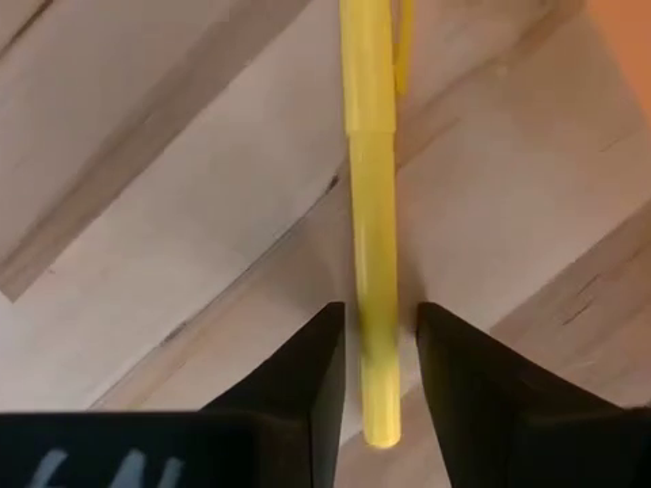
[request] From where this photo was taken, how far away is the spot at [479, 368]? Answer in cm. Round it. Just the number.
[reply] 7
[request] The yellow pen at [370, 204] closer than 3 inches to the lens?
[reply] no
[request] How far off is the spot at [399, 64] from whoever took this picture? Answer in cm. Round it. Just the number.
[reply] 10
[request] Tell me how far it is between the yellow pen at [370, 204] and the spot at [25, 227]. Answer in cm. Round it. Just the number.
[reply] 9
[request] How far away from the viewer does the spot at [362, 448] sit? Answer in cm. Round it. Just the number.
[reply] 11
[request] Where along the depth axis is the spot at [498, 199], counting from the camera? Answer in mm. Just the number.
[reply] 103
